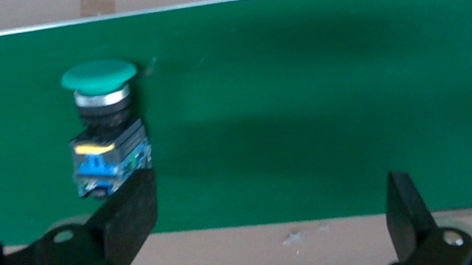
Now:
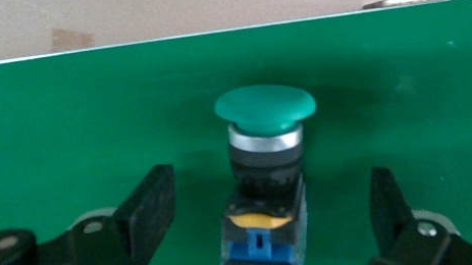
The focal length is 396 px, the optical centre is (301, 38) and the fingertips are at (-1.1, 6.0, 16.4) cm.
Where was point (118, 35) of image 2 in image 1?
[134, 0]
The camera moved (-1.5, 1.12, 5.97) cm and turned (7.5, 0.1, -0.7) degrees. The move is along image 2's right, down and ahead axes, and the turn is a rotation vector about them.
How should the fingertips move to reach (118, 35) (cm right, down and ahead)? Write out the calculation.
In image 1: (134, 0)
Lens distortion: small
Corrected for the turn = (134, 0) rotated by (-7.5, -0.1, 0.7) degrees = (134, 50)
Shift in x = 134 - 118 = 16 px
Pixels from centre = 134 - 301 = -167 px
Depth = (focal length * move right - pixels from centre * move ahead) / shift = (396 * (-1.5) - (-167) * 5.97) / 16 = (-594 - (-996.99)) / 16 = 402.99 / 16 = 25.2 cm
Right of the camera = (x - centre x) * depth / focal length = (118 - 301) * 25.2 / 396 = -11.6 cm
Down from the camera = (y - centre y) * depth / focal length = (35 - 38) * 25.2 / 396 = -0.2 cm
Offset = (right, down, depth) - fingertips = (-11.6, -0.2, 25.2) - (-1.1, 6.0, 16.4) = (-10.5, -6.2, 8.8) cm
Between the fingers? no
